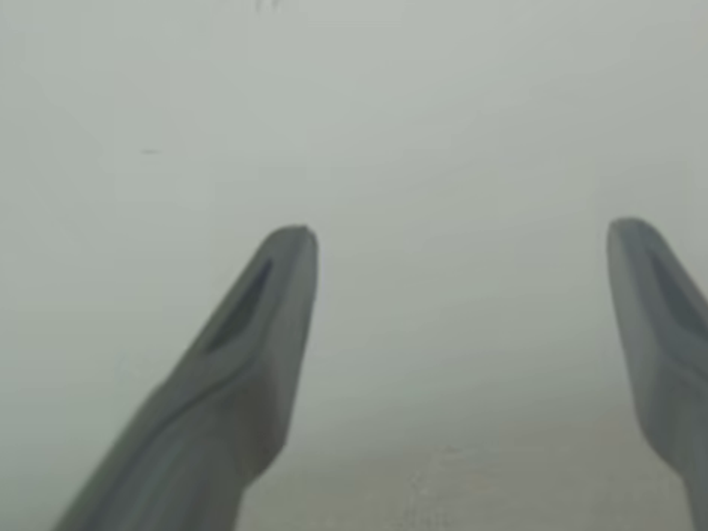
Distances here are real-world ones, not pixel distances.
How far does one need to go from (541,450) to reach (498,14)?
0.308 meters

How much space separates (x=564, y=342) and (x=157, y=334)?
33.0 cm

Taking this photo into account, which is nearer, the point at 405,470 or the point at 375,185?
the point at 405,470

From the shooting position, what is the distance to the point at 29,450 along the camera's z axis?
663 millimetres

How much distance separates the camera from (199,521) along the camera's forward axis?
0.076 m

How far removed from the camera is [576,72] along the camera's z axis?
1.747ft

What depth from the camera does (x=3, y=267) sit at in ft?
1.968

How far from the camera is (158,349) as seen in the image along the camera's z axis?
0.623 metres

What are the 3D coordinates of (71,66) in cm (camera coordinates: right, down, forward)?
(-19.4, -13.9, 54.2)

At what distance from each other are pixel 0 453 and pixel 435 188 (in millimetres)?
412

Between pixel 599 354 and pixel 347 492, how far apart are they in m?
0.297

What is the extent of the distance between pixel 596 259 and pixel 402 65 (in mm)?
225

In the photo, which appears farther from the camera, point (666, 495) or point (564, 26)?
point (564, 26)

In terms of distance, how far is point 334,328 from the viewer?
0.614 m

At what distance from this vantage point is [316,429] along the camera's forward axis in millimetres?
652

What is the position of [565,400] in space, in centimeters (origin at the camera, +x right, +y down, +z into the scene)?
(18.6, 12.0, 64.0)

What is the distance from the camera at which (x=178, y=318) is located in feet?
2.012

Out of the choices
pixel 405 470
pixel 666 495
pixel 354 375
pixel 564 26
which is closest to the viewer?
pixel 666 495

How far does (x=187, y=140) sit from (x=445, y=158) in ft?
0.621

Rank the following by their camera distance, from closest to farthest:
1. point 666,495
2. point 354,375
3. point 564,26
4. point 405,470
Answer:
point 666,495, point 405,470, point 564,26, point 354,375

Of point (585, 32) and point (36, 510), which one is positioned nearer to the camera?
point (585, 32)

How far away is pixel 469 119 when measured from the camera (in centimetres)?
54.8

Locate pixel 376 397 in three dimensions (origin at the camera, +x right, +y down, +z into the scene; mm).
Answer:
(21, 111, 641)
